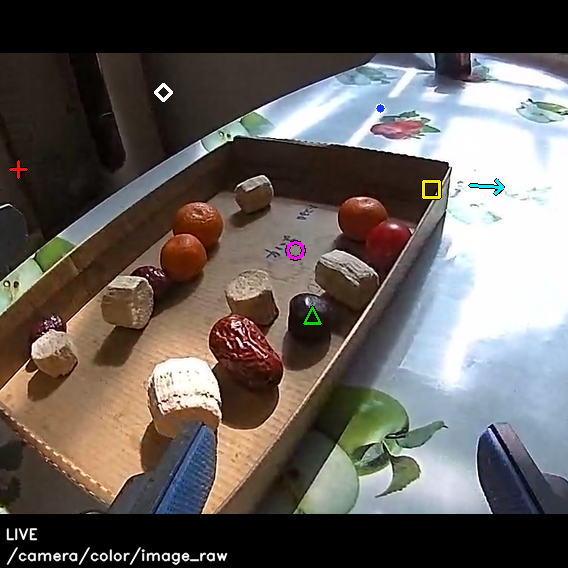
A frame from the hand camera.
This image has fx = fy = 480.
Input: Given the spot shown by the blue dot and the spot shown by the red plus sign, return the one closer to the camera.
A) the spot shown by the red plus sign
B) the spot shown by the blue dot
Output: B) the spot shown by the blue dot
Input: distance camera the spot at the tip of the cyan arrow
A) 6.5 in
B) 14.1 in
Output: B) 14.1 in
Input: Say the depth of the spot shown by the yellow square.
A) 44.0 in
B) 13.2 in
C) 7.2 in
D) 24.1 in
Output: B) 13.2 in
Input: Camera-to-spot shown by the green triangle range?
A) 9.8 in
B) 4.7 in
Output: A) 9.8 in
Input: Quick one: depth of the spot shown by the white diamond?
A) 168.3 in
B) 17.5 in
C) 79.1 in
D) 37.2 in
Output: C) 79.1 in
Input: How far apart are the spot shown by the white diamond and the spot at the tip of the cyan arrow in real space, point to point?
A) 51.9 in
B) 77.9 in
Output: B) 77.9 in
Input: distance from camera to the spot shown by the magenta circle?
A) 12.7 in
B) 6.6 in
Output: A) 12.7 in
